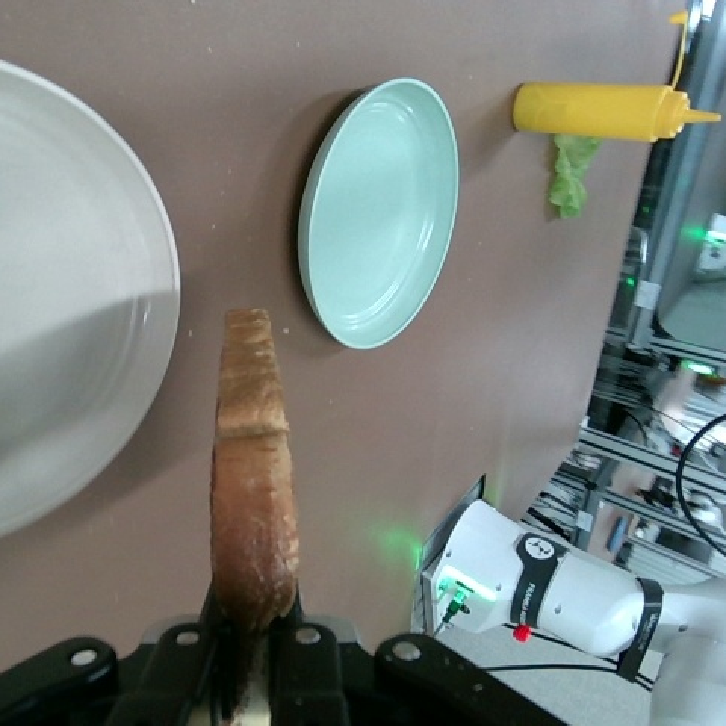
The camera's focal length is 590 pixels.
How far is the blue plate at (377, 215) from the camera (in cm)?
42.4
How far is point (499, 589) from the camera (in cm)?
80.5
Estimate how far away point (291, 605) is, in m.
0.129
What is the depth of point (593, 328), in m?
1.205
